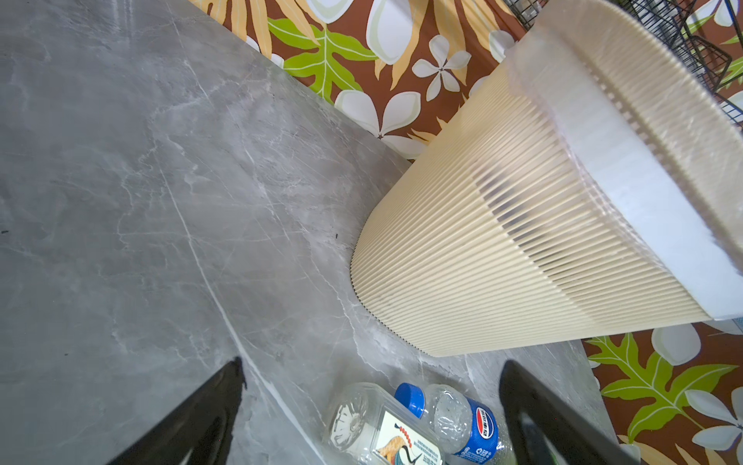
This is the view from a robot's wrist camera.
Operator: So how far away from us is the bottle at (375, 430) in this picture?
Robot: 7.9 in.
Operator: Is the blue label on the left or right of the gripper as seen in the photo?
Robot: Right.
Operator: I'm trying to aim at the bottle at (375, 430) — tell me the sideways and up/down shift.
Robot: 0.2 in right / 5.2 in down.
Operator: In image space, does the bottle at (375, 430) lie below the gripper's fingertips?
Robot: Yes.
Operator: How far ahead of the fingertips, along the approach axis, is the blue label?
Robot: 3.3 in.
